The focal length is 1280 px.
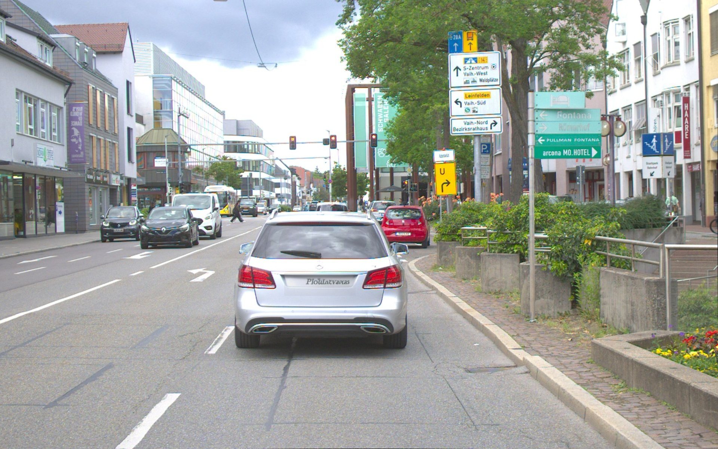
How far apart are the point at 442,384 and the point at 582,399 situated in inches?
72.1

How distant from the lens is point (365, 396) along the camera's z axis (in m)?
10.6

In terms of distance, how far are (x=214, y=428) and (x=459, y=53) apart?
35.3 meters

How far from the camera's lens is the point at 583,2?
4151 cm

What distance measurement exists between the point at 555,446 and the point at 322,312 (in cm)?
447

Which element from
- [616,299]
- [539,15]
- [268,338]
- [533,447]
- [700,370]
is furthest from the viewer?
[539,15]

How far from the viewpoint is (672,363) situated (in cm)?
981

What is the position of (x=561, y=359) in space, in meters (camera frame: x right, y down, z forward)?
(2.00, 1.35, 12.53)

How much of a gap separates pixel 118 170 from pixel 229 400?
68370mm

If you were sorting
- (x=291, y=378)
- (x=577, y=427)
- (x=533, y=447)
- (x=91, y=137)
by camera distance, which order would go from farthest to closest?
(x=91, y=137) > (x=291, y=378) > (x=577, y=427) > (x=533, y=447)

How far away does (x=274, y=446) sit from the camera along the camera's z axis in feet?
27.0

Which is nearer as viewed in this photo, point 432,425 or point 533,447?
point 533,447

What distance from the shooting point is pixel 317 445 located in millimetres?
8235

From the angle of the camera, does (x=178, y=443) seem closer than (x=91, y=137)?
Yes

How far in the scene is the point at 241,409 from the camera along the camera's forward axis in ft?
31.8

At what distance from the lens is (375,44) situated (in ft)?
132

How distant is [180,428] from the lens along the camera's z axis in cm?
889

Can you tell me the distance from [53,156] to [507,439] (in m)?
49.9

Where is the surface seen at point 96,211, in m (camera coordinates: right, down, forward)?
(-14.38, -0.45, 70.91)

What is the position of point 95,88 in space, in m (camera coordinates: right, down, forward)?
(-14.44, -7.24, 70.89)

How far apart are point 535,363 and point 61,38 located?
62567 millimetres

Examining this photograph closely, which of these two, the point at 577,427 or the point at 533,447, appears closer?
the point at 533,447

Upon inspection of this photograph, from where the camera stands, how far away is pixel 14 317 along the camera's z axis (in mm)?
17152
